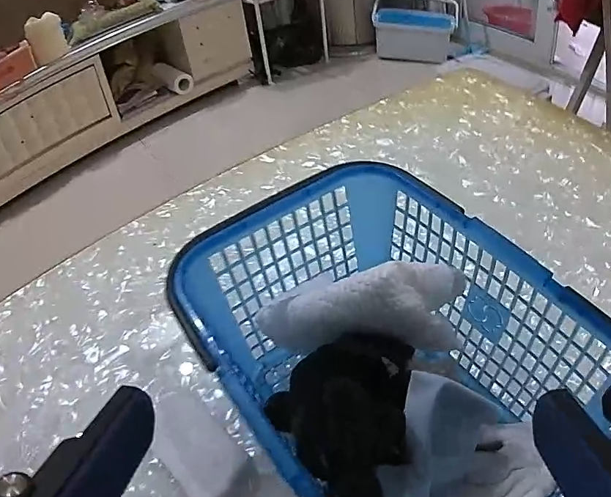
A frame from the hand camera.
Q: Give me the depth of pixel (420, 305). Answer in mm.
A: 249 millimeters
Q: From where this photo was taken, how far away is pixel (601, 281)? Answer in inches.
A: 14.5 inches
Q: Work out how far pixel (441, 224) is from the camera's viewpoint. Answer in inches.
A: 11.2 inches
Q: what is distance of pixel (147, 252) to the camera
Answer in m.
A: 0.481 meters
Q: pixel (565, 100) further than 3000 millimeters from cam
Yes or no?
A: no
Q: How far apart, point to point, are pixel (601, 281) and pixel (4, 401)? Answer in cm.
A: 60.7 centimeters
